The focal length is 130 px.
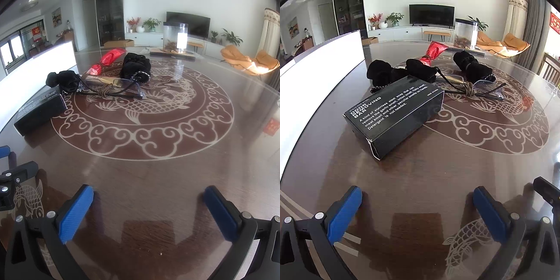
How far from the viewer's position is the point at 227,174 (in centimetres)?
11.7

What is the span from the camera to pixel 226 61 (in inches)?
54.76

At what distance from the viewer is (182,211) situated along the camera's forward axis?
0.100 m

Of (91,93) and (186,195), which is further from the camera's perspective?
(91,93)

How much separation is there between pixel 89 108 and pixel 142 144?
115 mm

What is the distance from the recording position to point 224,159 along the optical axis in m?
0.129

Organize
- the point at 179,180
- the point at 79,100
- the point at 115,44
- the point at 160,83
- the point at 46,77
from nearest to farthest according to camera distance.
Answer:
1. the point at 179,180
2. the point at 79,100
3. the point at 160,83
4. the point at 46,77
5. the point at 115,44

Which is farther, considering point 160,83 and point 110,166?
point 160,83

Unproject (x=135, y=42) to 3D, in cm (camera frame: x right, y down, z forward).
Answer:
(-13.4, -228.0, 248.1)

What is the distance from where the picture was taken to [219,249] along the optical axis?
70 millimetres

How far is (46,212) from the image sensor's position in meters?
0.098

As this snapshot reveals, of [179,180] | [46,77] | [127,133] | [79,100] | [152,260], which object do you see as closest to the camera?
[152,260]

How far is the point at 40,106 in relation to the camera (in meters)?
0.164

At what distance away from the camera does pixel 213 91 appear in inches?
8.87

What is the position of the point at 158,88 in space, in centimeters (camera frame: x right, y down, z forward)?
(3.2, -9.4, 22.6)

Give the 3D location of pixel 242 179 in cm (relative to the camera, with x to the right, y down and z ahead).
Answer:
(11.5, 4.3, 11.0)

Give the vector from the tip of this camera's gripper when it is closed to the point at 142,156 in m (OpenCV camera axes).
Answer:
(-0.006, -0.027, 0.012)

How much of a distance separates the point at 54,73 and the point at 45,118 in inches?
4.80

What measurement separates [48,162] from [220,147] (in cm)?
21.6

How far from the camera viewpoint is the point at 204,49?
193.1cm

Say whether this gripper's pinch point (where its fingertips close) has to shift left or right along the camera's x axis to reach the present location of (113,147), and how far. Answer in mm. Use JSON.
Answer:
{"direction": "left", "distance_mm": 39}

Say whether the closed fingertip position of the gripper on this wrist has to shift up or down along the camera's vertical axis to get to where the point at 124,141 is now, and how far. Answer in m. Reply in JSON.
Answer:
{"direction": "up", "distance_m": 0.043}

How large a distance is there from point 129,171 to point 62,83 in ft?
0.690

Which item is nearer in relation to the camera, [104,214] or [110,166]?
[104,214]

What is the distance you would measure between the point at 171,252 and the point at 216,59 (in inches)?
115.32

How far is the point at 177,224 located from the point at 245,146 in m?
0.137

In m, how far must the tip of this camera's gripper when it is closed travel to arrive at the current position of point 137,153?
0.035
